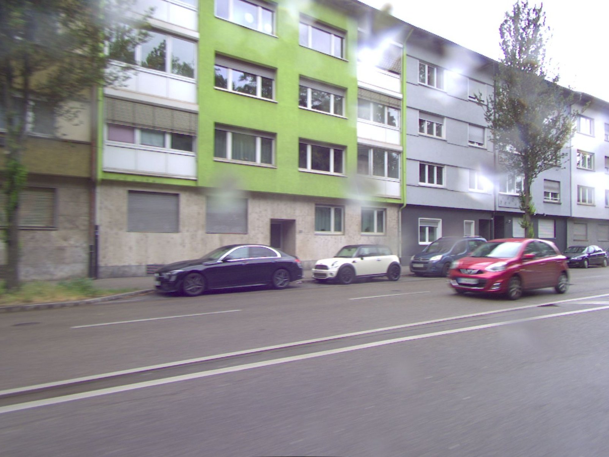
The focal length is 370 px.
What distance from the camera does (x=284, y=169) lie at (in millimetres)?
17128

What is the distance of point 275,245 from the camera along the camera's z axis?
1846 centimetres

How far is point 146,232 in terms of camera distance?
1433 centimetres

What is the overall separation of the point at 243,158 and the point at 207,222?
3.14 meters

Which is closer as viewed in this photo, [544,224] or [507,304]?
[507,304]

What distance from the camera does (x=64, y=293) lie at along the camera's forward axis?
9.40 meters

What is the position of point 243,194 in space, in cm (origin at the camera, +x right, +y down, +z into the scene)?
(-271, -144, 1645)

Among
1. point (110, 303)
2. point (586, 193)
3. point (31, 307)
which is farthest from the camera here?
point (586, 193)

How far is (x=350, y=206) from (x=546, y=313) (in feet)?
42.5

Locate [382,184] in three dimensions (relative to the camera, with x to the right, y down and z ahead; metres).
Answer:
(4.33, -2.36, 20.82)

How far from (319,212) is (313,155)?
2777 millimetres

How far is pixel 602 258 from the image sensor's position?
25.1 m

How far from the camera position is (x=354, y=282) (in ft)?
47.3

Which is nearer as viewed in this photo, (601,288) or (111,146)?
(601,288)

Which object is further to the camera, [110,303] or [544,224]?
[544,224]

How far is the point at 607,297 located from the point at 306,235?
38.0 feet

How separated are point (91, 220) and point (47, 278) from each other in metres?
2.29

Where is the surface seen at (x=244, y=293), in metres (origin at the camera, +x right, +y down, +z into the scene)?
(-1.80, 1.87, 11.23)

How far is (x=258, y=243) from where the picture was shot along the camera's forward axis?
1680cm

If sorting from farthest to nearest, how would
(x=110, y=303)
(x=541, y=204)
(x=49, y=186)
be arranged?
(x=541, y=204)
(x=49, y=186)
(x=110, y=303)

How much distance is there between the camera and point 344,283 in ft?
44.4

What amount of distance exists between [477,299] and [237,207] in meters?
10.3

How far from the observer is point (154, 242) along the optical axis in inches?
566
